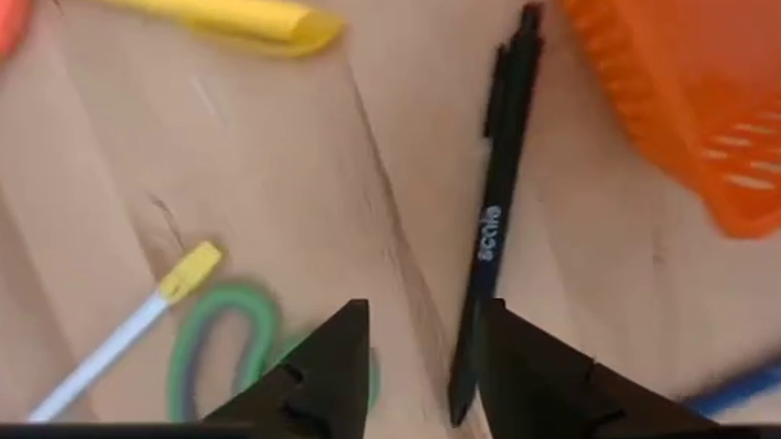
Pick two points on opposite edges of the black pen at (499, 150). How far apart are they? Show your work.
Physical size: about 14.3 cm
Endpoints: (450, 414), (527, 5)
Size in the image = sqrt((527 - 450)^2 + (414 - 5)^2) = 416 px
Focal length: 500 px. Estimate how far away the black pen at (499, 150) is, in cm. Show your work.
Depth = focal length * physical size / size in the image = 500 * 14.3 / 416 = 17.2 cm
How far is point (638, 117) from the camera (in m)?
0.14
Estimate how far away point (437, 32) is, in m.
0.16
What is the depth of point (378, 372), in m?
0.18
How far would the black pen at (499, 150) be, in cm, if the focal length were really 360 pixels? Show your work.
Depth = focal length * physical size / size in the image = 360 * 14.3 / 416 = 12.4 cm
